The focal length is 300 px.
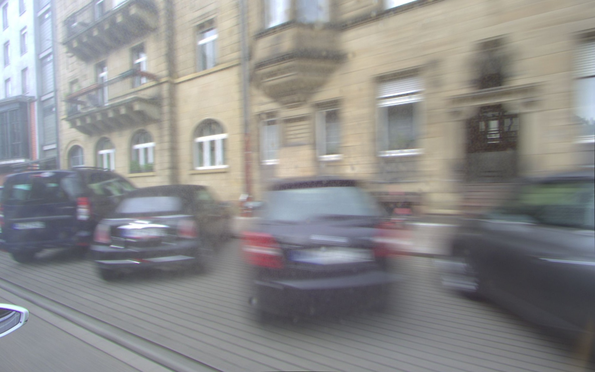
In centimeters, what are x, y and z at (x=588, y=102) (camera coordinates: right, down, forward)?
(635, -186, 664)

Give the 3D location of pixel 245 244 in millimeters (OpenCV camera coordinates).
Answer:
(-1205, 1161, 6968)

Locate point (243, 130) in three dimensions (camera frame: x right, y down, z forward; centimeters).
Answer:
(-197, -213, 1099)

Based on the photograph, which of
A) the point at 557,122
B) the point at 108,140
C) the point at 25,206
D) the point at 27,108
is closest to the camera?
the point at 25,206

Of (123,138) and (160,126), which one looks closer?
(160,126)

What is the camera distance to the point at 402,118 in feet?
28.9

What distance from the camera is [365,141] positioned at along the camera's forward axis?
853 cm

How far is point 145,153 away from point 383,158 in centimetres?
1245

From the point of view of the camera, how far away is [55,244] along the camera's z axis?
567 centimetres

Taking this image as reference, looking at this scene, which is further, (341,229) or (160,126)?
(160,126)

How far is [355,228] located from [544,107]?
20.8ft

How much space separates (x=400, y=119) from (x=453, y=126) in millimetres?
1644

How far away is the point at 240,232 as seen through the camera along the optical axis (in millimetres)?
7977

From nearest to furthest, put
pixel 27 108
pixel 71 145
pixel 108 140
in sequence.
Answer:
pixel 108 140 → pixel 71 145 → pixel 27 108

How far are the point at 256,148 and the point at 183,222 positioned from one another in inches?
251

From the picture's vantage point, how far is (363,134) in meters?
8.56

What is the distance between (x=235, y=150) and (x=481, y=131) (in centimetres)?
818

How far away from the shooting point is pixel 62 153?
62.8 feet

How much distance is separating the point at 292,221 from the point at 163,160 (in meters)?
11.5

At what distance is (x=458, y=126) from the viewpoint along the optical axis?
7431 millimetres

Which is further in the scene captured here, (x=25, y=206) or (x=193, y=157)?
(x=193, y=157)

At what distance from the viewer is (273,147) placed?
10712 mm

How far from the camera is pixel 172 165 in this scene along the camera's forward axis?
12671 mm
